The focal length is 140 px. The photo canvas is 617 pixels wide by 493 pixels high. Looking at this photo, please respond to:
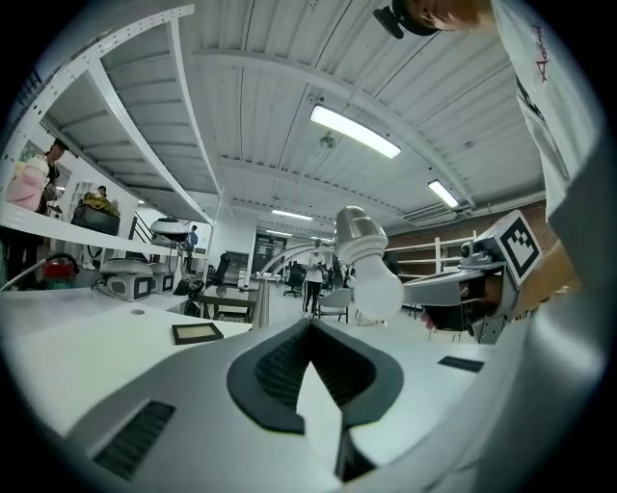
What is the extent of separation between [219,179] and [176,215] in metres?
1.902

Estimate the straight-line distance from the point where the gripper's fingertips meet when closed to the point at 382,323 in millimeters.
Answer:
3213

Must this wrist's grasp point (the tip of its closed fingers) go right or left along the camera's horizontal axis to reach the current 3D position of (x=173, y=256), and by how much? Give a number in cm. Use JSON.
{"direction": "left", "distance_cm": 98.4}

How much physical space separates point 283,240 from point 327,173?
3000 mm

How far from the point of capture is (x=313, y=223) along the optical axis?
4935 millimetres

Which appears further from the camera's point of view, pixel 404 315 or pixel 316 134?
pixel 404 315

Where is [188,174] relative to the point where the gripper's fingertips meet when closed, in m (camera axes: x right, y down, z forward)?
(-1.289, -0.814, 1.140)

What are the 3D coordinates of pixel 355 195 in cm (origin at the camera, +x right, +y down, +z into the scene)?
(116.2, -113.7, 323.9)

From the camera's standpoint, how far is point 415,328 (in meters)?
2.097

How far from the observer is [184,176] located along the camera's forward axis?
1276 millimetres

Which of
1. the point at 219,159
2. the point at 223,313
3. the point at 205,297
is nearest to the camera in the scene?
the point at 205,297

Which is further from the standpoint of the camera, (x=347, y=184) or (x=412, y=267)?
(x=412, y=267)

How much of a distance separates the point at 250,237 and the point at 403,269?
5.223 metres

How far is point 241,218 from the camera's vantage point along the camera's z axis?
4.935 meters

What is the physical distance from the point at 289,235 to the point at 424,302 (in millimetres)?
4862

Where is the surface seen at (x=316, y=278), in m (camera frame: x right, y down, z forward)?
(0.208, 0.667, 2.744)

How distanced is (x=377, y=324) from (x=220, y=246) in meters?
5.079

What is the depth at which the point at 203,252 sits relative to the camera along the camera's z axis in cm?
154.0

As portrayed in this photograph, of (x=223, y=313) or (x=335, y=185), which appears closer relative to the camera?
(x=223, y=313)

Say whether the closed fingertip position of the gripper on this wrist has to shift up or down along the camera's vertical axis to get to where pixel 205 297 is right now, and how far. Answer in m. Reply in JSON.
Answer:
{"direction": "down", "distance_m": 0.431}

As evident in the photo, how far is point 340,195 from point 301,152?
132.3 centimetres

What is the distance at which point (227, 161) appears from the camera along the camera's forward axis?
2.352 meters

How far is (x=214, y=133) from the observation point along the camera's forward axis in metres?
1.742

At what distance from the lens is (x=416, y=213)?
3512mm

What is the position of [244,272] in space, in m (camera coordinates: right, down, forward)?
(-2.123, 1.002, 4.774)

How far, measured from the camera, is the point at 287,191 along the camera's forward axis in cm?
352.0

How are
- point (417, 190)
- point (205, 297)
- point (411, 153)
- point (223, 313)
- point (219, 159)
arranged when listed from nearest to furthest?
point (205, 297), point (223, 313), point (411, 153), point (219, 159), point (417, 190)
